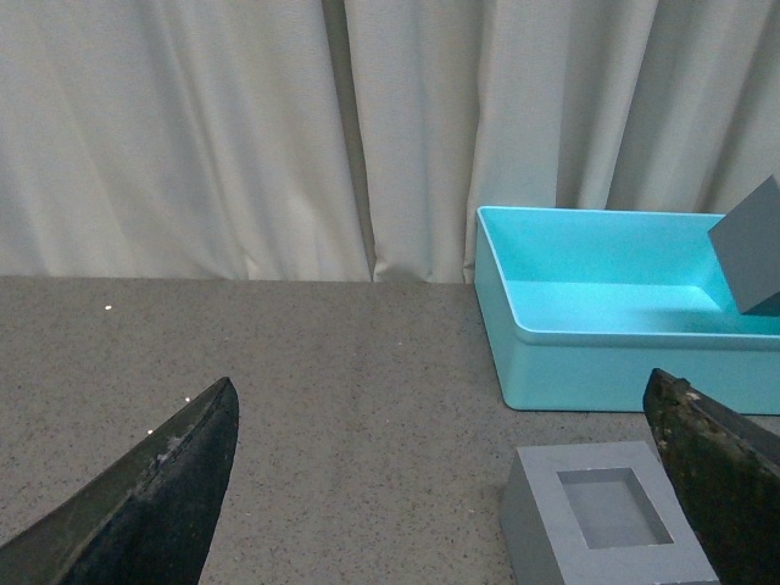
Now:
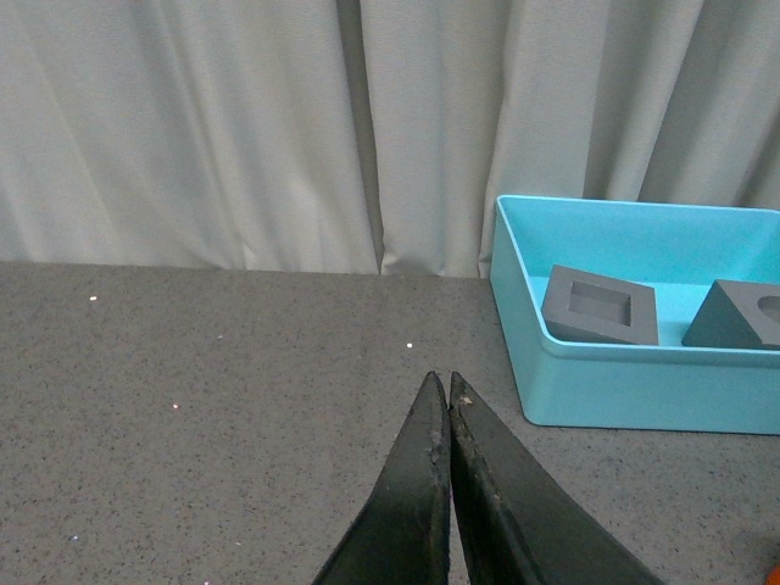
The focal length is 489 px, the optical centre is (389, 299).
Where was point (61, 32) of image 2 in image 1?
[85, 69]
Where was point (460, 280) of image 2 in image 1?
[446, 286]
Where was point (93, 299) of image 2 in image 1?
[108, 308]
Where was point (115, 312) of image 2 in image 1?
[128, 319]
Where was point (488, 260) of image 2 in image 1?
[471, 266]
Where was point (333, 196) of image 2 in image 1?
[328, 210]
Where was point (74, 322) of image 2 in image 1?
[92, 328]
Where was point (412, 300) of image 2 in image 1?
[402, 304]
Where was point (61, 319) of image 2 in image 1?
[79, 326]
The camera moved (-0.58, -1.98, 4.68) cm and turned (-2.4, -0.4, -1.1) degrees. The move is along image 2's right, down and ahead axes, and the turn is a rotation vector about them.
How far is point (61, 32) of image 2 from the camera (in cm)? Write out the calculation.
Same point in image 1: (85, 69)
Lens distortion: small
With the camera's turn undone = (85, 69) rotated by (2.4, 0.4, 1.1) degrees = (88, 39)
Shift in x = 88 - 61 = 27 px
Pixels from centre = 88 - 389 = -301 px
Depth = (focal length · move right - pixels from centre · move ahead) / shift = (489 · (-0.58) - (-301) · 4.68) / 27 = (-283.62 - (-1408.68)) / 27 = 1125.06 / 27 = 41.7 cm
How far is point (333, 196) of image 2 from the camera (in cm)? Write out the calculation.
Same point in image 1: (328, 210)
Lens distortion: small
With the camera's turn undone = (328, 210) rotated by (2.4, 0.4, 1.1) degrees = (333, 188)
Shift in y = 188 - 196 = -8 px, too small to triangulate
Depth by eye ≈ 52.8 cm
